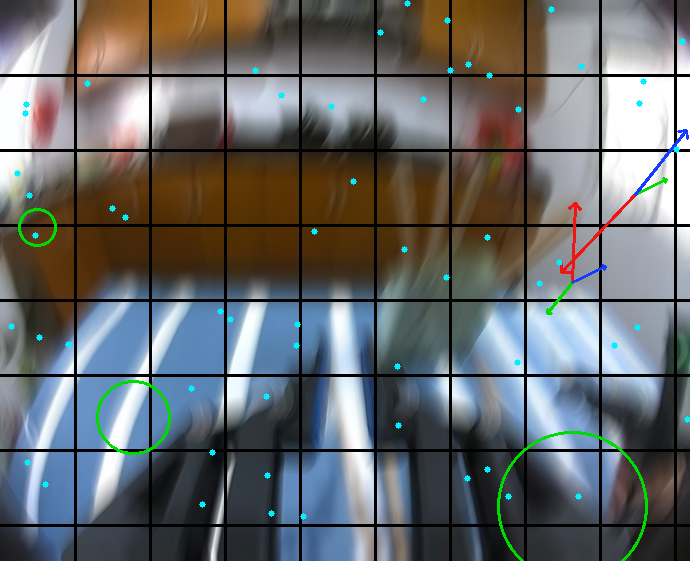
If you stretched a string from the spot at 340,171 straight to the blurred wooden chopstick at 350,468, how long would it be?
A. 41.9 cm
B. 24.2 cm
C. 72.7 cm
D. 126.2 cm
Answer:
D
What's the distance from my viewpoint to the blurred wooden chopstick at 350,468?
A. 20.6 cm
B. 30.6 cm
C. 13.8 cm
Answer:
A
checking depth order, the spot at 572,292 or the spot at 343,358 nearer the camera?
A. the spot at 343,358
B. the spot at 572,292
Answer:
A
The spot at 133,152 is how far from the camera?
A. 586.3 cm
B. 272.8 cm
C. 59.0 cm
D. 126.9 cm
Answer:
D
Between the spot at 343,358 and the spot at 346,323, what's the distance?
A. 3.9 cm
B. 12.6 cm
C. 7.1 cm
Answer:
C
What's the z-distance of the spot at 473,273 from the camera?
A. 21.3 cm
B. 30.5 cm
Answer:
B
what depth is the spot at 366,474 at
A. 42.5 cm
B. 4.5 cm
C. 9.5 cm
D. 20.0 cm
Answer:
D
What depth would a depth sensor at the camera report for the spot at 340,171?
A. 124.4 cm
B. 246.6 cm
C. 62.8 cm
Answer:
A
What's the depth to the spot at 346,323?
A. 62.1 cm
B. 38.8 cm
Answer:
B
